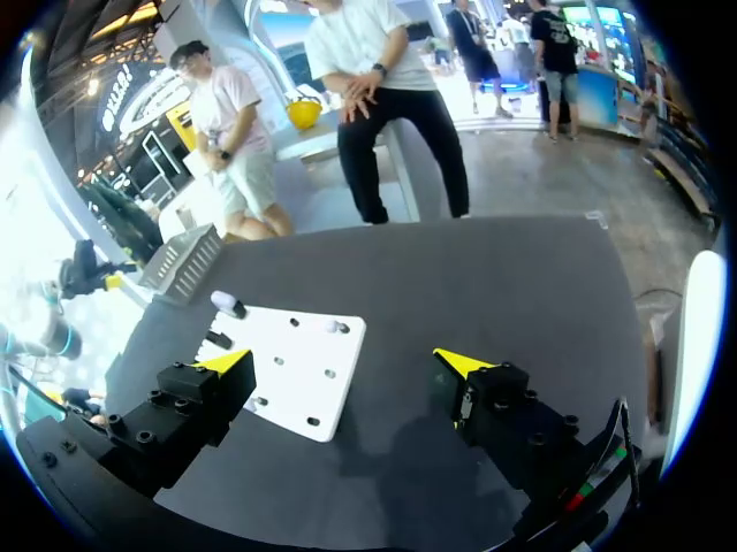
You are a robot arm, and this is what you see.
Seen from the camera, the spot at pixel (226, 284) lies at a depth of 482mm.
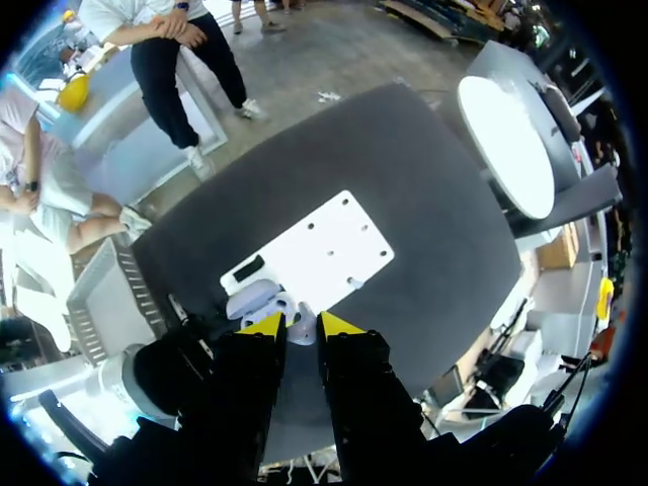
Seen from the camera, the spot at pixel (398, 360) lies at a depth of 356mm.
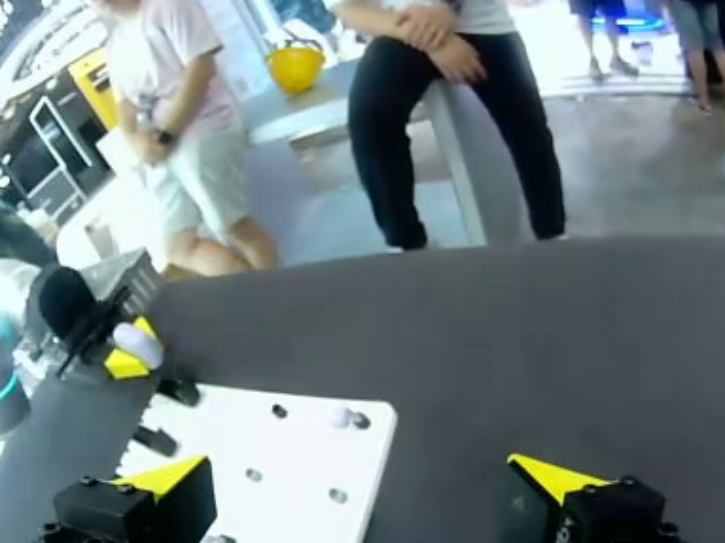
Seen from the camera, the spot at pixel (591, 352) lies at a depth of 254mm.
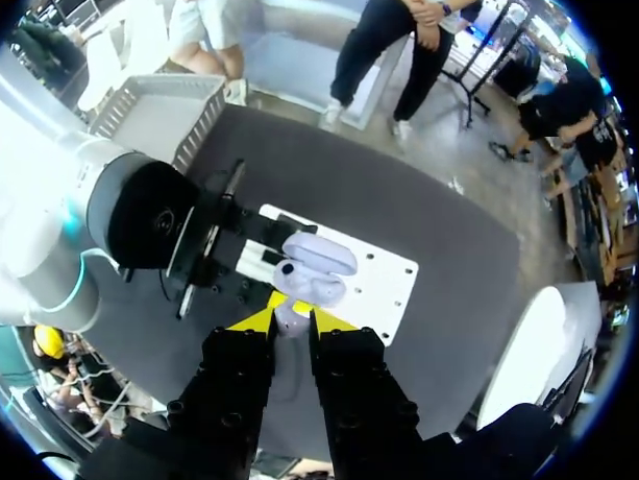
Seen from the camera, the spot at pixel (317, 145) lies at a depth of 379mm.
